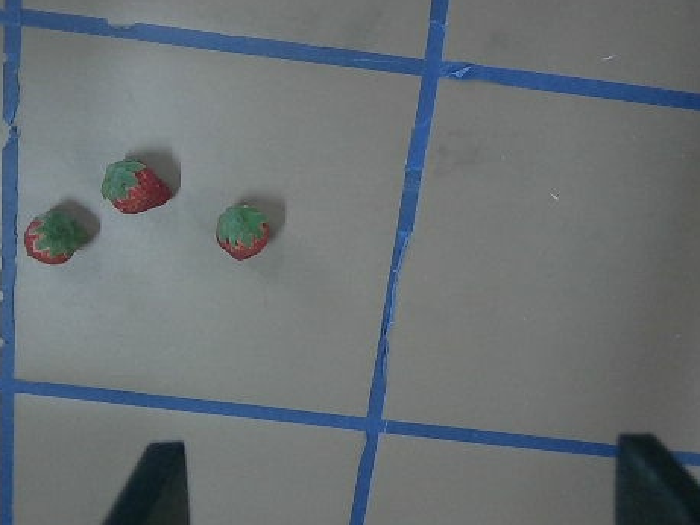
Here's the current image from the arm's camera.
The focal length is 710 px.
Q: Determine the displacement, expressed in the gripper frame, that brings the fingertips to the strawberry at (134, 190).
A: left: 133 millimeters / up: 39 millimeters / forward: 242 millimeters
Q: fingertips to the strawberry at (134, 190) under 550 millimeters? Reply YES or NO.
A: YES
